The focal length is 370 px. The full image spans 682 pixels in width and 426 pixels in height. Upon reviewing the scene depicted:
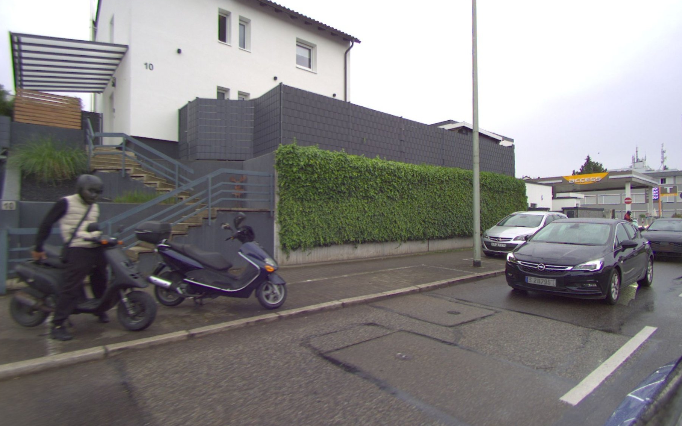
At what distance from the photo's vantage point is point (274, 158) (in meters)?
9.63

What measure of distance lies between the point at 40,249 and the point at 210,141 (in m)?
7.55

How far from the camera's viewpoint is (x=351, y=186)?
1070 cm

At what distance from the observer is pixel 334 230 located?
10.4m

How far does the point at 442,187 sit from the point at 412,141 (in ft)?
6.44

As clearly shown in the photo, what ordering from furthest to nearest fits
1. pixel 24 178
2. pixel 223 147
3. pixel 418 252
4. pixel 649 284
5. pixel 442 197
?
pixel 442 197 → pixel 418 252 → pixel 223 147 → pixel 24 178 → pixel 649 284

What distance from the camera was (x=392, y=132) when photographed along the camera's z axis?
13.0 m

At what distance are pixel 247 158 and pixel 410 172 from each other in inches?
208

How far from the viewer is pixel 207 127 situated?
1134 cm

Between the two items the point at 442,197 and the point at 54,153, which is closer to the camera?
the point at 54,153

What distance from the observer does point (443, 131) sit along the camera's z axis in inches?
584

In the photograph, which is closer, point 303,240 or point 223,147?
point 303,240

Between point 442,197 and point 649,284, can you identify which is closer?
point 649,284

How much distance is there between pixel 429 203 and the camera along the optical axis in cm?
1306

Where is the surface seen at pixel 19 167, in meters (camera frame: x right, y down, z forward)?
(-7.96, -1.08, 9.23)

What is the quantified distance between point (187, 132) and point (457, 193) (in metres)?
9.81

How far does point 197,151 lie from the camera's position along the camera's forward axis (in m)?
11.3

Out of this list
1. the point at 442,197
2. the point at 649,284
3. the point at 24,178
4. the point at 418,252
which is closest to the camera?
the point at 649,284

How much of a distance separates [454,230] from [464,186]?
1708 mm

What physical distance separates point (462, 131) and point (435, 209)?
5.55 meters

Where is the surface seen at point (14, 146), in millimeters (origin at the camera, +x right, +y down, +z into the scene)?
(-8982, -1768, 10237)

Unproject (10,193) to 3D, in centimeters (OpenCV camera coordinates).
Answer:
(-720, -42, 812)

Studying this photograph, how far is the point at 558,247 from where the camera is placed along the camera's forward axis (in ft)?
21.9
